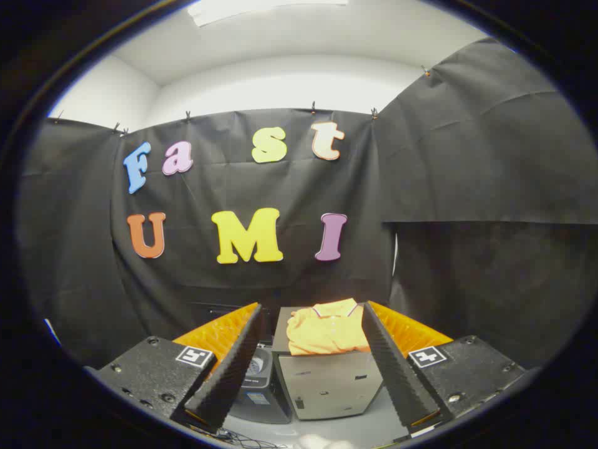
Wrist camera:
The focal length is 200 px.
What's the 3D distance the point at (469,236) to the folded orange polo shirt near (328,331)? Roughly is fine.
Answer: approximately 24 in
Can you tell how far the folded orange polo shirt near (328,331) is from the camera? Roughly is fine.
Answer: approximately 20 in
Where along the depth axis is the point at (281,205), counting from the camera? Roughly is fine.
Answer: approximately 40 in
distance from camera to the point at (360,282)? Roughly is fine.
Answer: approximately 40 in
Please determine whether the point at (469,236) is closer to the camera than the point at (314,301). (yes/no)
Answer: yes
